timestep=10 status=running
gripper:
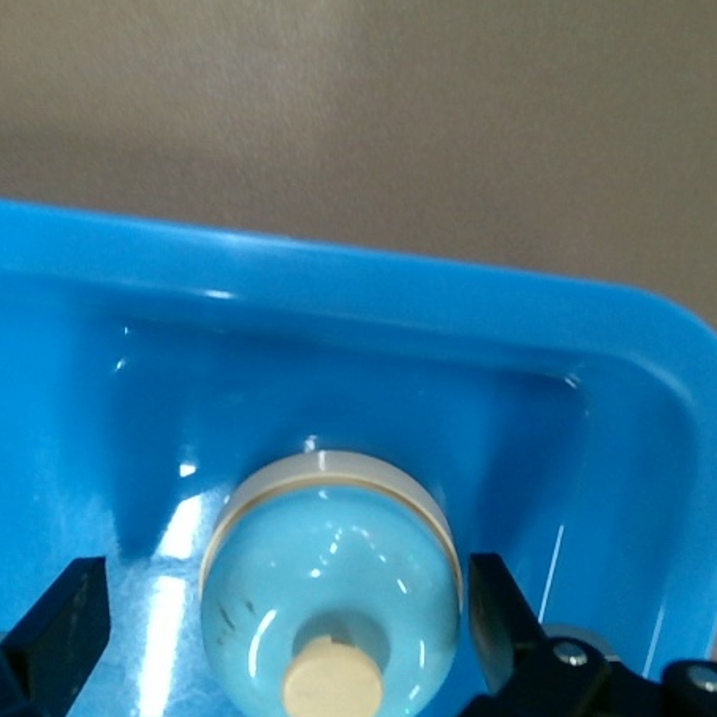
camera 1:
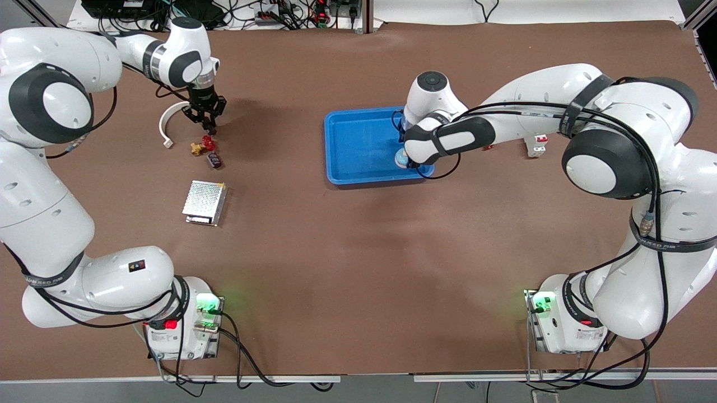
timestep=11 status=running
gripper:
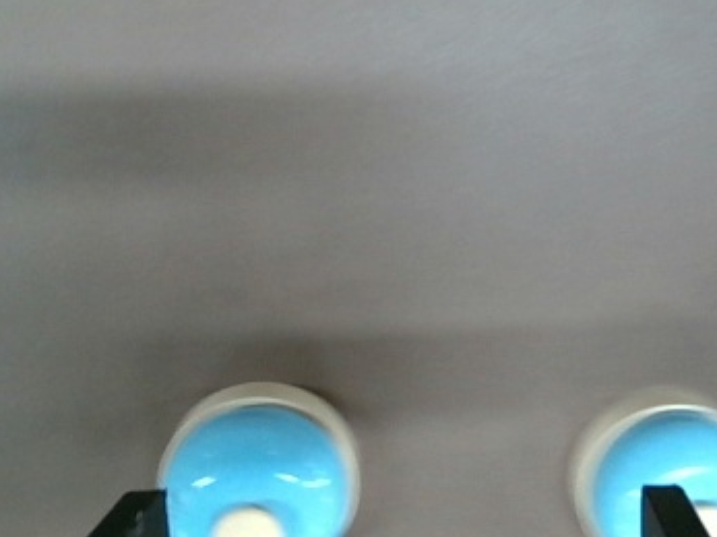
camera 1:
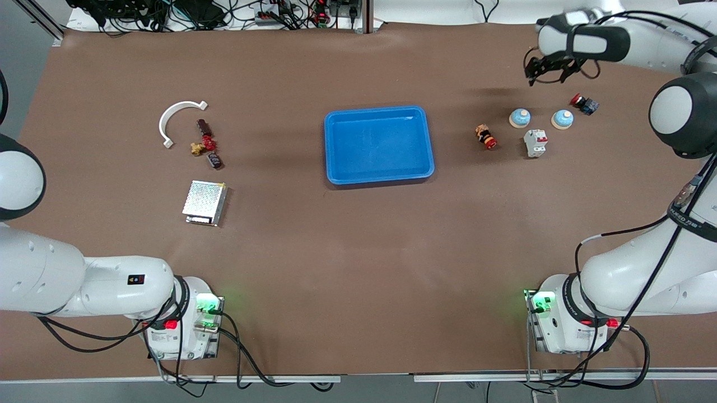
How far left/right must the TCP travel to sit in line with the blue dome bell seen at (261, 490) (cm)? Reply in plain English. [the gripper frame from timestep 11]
4.5 centimeters left.
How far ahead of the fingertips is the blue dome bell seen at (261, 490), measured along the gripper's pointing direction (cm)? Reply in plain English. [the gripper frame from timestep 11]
6.5 centimeters or so.
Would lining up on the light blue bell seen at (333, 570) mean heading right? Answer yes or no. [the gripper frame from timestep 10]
Yes
